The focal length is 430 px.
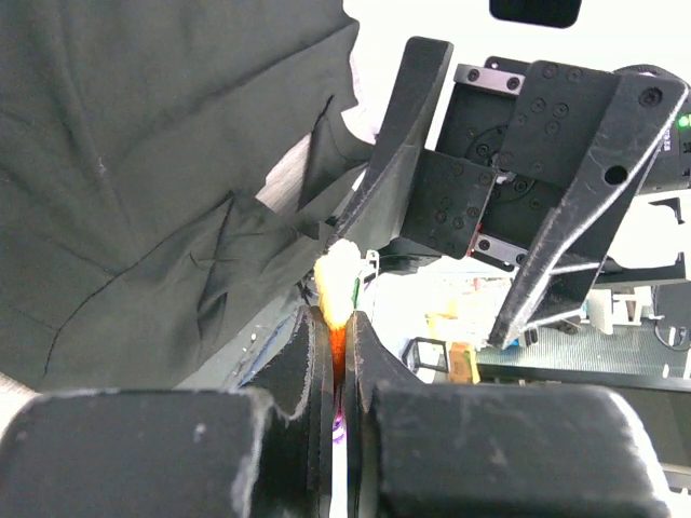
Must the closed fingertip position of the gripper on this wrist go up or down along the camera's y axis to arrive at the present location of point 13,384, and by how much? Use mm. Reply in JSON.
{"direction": "down", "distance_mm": 48}

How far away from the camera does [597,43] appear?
0.578 m

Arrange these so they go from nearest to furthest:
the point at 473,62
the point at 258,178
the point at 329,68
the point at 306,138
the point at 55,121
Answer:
the point at 55,121, the point at 258,178, the point at 306,138, the point at 329,68, the point at 473,62

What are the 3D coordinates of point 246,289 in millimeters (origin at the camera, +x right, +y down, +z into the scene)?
(-89, 25, 379)

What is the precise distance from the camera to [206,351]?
0.338m

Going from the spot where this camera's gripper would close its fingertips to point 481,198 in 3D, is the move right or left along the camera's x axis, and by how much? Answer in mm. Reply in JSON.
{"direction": "right", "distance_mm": 71}

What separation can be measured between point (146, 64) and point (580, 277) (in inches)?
12.57

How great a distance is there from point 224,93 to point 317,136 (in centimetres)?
16.9

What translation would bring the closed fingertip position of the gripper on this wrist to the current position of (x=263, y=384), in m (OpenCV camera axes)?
(-0.012, 0.005, -0.069)

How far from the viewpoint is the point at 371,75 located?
27.85 inches

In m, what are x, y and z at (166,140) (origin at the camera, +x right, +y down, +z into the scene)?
(-0.138, -0.093, 0.324)

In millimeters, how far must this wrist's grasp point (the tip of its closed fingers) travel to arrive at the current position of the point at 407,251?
338

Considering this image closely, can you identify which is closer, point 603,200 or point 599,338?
point 603,200

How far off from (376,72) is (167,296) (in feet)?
1.788

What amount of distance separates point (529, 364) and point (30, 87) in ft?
16.166

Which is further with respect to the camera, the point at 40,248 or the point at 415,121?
the point at 40,248

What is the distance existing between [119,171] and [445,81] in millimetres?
220

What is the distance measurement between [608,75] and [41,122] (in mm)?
292

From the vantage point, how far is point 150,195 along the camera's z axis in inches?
12.22

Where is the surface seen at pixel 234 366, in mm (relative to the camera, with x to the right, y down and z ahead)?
(-104, 98, 395)

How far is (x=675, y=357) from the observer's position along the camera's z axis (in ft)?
13.683

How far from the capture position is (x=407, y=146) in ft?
0.621

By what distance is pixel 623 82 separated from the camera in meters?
0.163

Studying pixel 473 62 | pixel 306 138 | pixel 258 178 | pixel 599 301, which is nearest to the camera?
pixel 258 178

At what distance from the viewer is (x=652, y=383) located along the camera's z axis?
4.106 metres

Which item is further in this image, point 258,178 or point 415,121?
point 258,178

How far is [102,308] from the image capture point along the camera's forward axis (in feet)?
0.886
